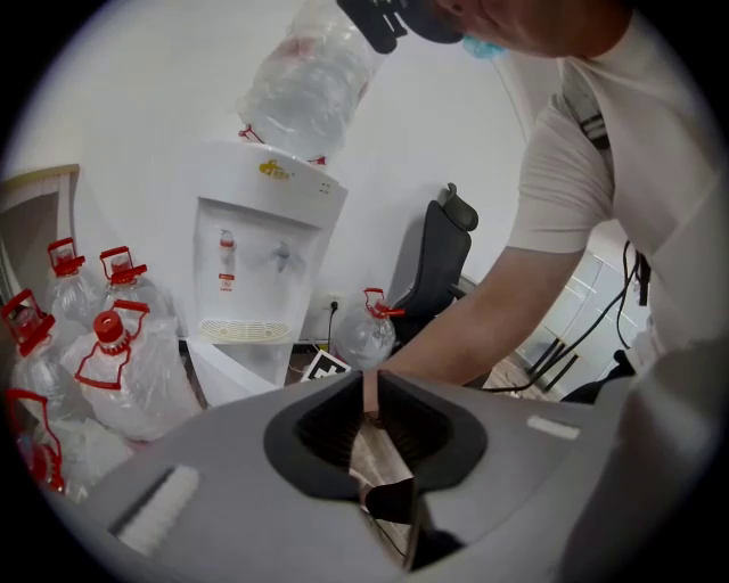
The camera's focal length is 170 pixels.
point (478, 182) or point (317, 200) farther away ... point (478, 182)
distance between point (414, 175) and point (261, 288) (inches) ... 28.9
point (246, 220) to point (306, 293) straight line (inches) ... 8.4
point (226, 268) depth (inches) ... 11.6
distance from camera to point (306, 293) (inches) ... 16.3
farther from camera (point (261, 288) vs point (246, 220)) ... point (261, 288)
